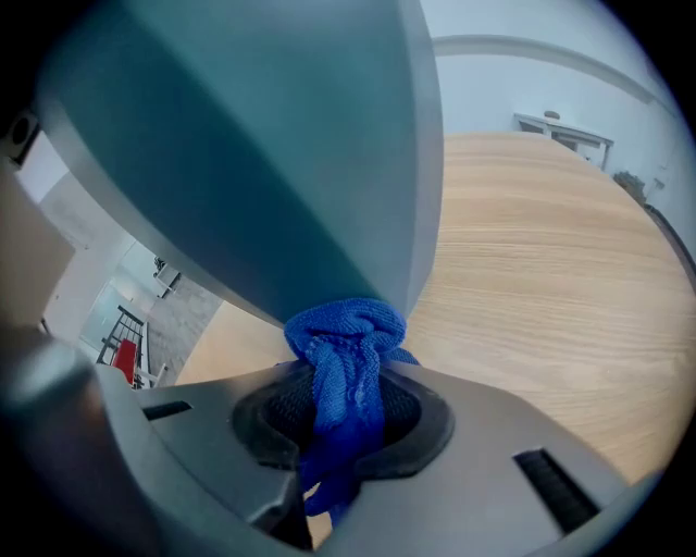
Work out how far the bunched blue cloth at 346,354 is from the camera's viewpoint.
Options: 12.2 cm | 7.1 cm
7.1 cm
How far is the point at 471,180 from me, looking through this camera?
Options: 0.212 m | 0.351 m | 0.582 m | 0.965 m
0.212 m
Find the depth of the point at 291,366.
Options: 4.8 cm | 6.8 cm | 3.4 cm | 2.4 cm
6.8 cm
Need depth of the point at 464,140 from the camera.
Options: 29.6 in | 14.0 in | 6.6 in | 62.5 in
14.0 in
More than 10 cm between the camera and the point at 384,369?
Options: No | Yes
No
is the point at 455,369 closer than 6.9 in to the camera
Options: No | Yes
Yes
